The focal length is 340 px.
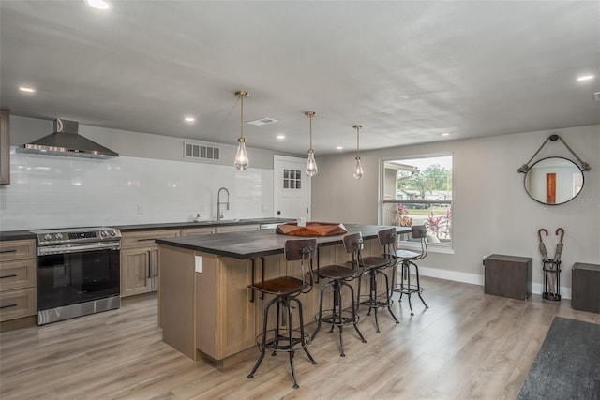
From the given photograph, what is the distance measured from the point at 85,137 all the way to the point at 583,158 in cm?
666

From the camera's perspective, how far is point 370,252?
175 inches

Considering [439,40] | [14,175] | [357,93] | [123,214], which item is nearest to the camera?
[439,40]

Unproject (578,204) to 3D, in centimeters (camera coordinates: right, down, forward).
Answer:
(374, 6, 455)

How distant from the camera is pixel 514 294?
4.59m

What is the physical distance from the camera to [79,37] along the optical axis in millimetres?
2096

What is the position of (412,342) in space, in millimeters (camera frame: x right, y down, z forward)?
(1065, 1343, 3191)

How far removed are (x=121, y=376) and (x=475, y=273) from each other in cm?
508

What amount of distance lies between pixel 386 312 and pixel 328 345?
48.6 inches

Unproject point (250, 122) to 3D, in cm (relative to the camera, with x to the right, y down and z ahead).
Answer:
(-63, -100, 434)

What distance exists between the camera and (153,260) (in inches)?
182

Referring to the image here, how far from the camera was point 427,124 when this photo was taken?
14.5 ft

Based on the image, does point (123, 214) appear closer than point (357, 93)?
No

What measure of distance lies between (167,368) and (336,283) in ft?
5.18

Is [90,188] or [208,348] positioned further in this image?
[90,188]

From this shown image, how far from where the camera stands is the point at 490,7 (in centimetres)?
174

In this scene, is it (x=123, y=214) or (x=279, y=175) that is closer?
(x=123, y=214)

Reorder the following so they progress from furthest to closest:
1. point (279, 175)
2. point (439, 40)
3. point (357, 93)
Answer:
point (279, 175), point (357, 93), point (439, 40)

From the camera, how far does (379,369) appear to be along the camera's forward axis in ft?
8.80

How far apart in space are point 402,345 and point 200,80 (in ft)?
9.71

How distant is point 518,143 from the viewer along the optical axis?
16.5ft

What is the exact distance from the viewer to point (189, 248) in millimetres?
2799

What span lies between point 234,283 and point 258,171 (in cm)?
412
